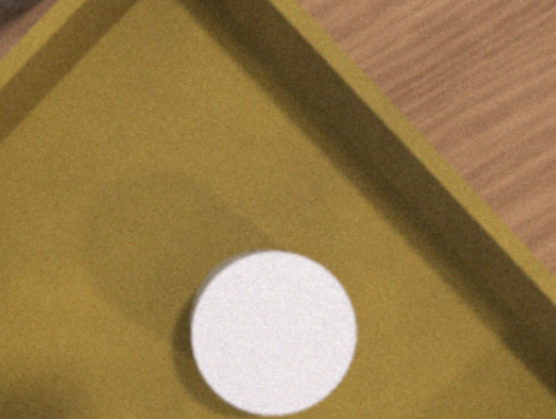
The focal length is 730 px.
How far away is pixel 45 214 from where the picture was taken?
0.778 ft

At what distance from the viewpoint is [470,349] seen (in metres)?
0.25

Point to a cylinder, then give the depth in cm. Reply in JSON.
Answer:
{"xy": [272, 331], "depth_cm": 21.2}

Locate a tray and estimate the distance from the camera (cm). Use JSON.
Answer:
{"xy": [106, 402], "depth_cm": 23.7}

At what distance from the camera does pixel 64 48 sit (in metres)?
0.22

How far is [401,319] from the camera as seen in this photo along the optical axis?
0.825 feet

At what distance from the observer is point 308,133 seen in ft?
0.82
